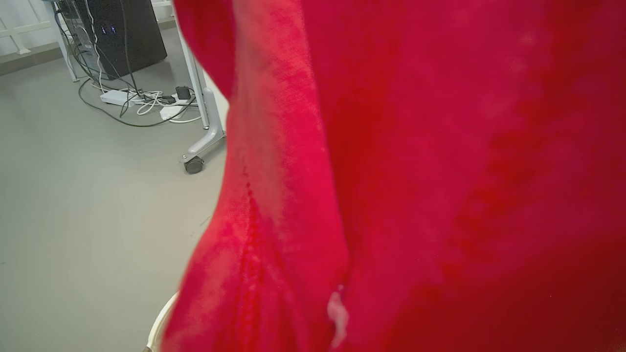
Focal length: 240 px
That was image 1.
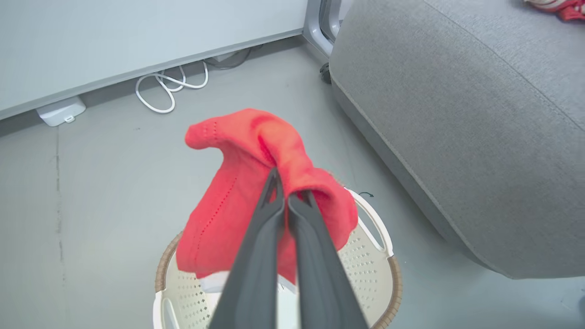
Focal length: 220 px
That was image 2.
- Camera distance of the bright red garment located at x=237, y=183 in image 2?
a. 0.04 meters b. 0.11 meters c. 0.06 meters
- b
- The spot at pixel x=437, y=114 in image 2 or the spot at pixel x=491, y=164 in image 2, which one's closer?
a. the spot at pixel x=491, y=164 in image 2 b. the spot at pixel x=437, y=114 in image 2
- a
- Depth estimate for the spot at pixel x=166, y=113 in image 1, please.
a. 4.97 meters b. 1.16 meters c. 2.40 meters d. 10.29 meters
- b
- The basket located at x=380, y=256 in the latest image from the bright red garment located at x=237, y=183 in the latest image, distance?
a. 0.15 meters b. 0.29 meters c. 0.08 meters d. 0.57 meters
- b
